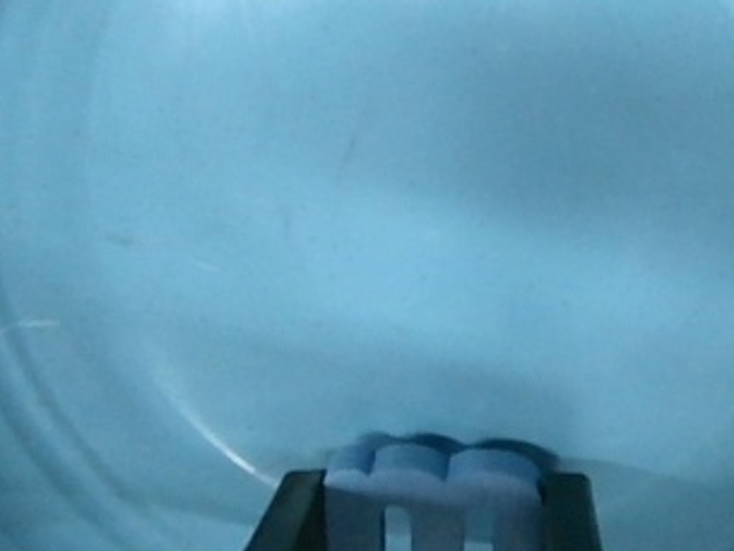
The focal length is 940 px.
- Please tell me the depth of pixel (501, 56) as seen from the camera. In centimetres, please. Roughly is fine.
= 14
- For this image, determine the depth of pixel (63, 540). In centimetres, please. Roughly is fine.
= 18
- Distance of pixel (135, 275) from the lens, in centimetres? Roughly is fine.
= 17
